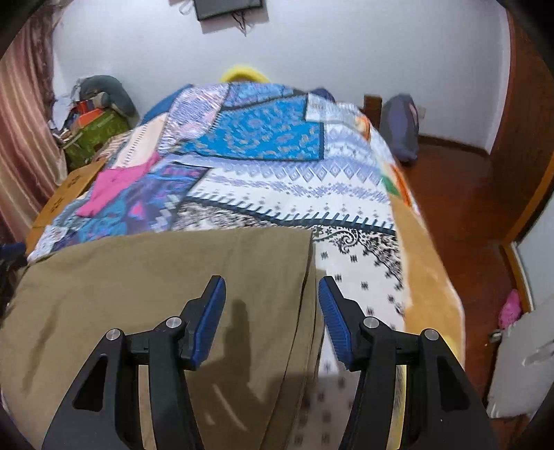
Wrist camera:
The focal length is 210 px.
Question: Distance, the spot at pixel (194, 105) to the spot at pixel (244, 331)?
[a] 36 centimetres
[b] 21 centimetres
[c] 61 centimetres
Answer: c

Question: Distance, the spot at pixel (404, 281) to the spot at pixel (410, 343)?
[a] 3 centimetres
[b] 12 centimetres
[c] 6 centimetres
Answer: b

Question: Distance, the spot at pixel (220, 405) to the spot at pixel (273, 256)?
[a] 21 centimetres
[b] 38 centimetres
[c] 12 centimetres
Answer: c

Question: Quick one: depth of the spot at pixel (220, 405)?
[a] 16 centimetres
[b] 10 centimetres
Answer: b

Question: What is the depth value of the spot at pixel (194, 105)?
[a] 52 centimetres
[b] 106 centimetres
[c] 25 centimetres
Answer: a

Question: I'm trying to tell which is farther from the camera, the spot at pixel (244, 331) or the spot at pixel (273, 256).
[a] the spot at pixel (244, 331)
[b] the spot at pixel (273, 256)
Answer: b

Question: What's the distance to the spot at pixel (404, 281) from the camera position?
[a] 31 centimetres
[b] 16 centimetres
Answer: b

